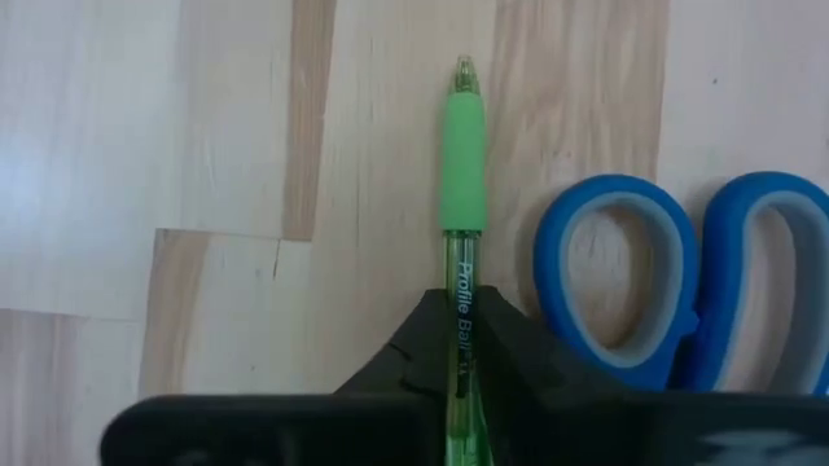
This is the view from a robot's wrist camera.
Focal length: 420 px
Which way must the blue-handled scissors seen at 674,280 move to reach the green pen seen at 463,194, left or right?
Answer:
left
In the image, going from the green pen seen at 463,194 to the blue-handled scissors seen at 674,280, is the direction up or down?
Answer:
down
